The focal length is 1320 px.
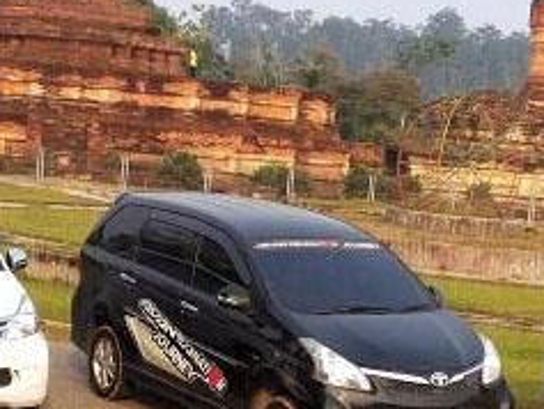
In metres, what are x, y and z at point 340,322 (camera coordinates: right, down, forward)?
(0.43, 0.73, 8.22)

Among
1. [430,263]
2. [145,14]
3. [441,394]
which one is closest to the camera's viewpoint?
[441,394]

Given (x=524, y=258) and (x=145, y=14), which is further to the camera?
(x=145, y=14)

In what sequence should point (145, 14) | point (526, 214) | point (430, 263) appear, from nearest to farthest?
point (430, 263)
point (526, 214)
point (145, 14)

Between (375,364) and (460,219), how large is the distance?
70.1 ft

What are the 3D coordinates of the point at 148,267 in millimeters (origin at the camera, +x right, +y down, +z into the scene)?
(-911, 463, 9701)

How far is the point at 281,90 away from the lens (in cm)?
4185

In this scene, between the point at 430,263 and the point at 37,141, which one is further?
the point at 37,141

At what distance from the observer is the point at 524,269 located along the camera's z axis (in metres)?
20.6

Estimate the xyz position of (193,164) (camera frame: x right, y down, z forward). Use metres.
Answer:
(-2.19, -1.12, 37.01)

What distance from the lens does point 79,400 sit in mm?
9786

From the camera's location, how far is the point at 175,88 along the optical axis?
134 ft

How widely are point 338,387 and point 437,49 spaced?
189 ft

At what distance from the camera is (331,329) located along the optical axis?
26.6 ft

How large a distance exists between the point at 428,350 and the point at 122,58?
35317 millimetres

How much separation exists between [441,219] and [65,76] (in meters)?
15.7

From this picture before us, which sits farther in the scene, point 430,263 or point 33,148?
point 33,148

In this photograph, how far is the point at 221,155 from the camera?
39.0 m

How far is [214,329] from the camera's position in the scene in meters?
8.72

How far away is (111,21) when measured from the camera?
43.6 m

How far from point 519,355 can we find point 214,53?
6405 centimetres

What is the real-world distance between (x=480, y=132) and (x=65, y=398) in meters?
32.5

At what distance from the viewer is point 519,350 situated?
14.0 metres
